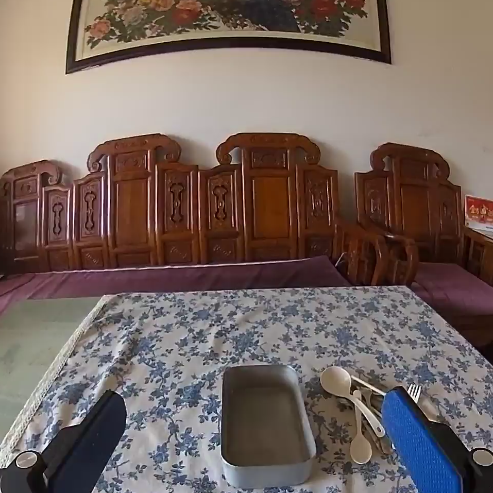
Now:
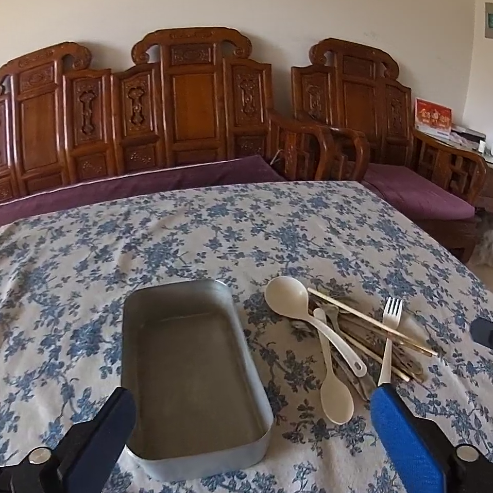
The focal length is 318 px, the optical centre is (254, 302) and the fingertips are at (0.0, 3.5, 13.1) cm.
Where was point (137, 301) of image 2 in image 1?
[231, 375]
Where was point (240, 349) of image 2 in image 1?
[300, 412]
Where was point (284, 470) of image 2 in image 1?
[319, 489]
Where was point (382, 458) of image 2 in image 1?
[388, 489]
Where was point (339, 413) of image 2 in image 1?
[362, 458]
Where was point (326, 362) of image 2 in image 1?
[358, 426]
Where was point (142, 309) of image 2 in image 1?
[234, 381]
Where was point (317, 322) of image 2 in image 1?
[355, 399]
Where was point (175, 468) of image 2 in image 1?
[250, 476]
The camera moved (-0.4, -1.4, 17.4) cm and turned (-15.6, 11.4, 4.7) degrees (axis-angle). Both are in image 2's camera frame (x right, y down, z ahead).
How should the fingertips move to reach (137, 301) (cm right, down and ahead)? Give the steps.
Match in image 1: (231, 375)
Lens distortion: too large to triangulate
Depth by eye ≈ 35.4 cm
Right of the camera ≈ -13.6 cm
Down from the camera ≈ -0.2 cm
Offset = (right, down, depth) - fingertips = (-13.6, -0.2, 35.4) - (0.0, 3.5, 13.1) = (-13.6, -3.7, 22.3) cm
Between the fingers? no
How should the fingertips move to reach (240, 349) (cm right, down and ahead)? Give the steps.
Match in image 1: (300, 412)
Lens distortion: too large to triangulate
Depth by eye ≈ 34.1 cm
Right of the camera = (x - centre x) × depth / focal length = (240 - 254) × 34.1 / 318 = -1.5 cm
Down from the camera = (y - centre y) × depth / focal length = (349 - 302) × 34.1 / 318 = 5.0 cm
Offset = (right, down, depth) - fingertips = (-1.5, 5.0, 34.1) - (0.0, 3.5, 13.1) = (-1.5, 1.5, 21.0) cm
Between the fingers? no
